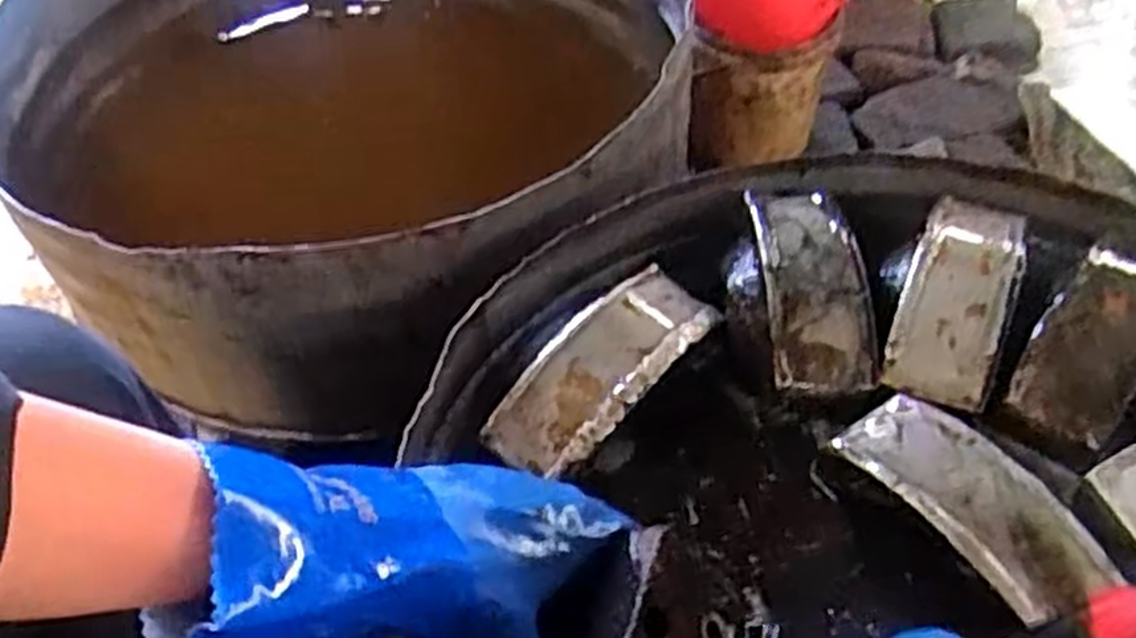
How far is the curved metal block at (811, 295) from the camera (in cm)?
59.1
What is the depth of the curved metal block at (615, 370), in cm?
56.0
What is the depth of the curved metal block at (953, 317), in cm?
58.1
